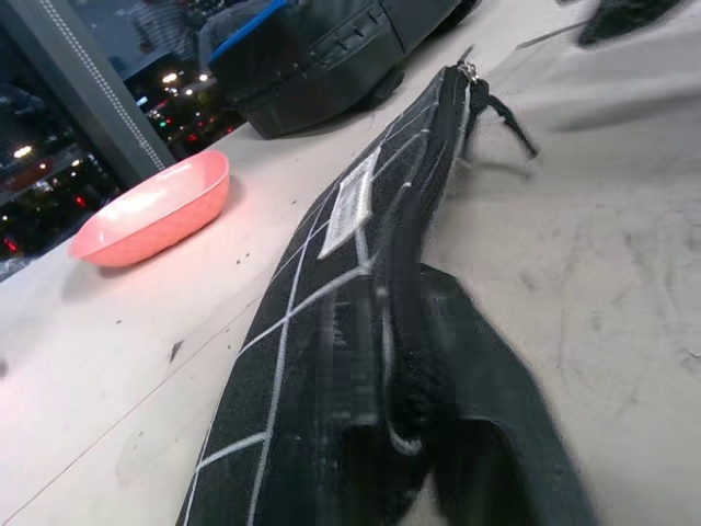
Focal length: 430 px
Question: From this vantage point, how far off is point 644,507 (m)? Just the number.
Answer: 0.090

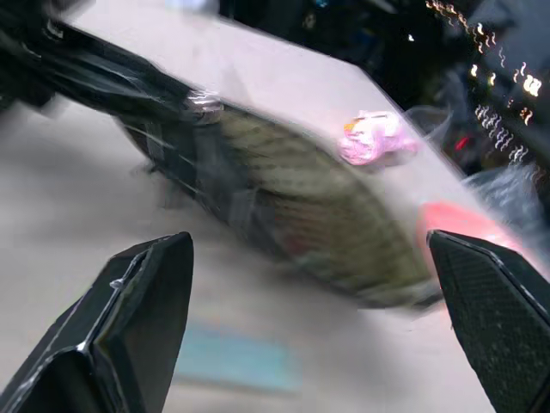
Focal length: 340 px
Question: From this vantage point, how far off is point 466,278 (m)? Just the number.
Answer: 0.081

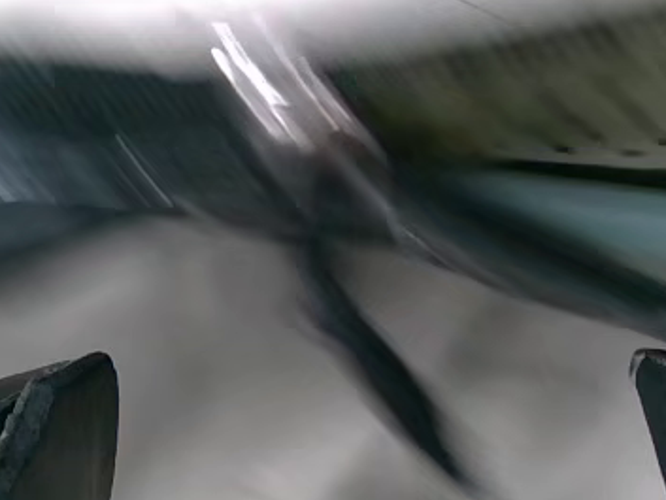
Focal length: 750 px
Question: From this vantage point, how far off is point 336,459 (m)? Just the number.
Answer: 0.149

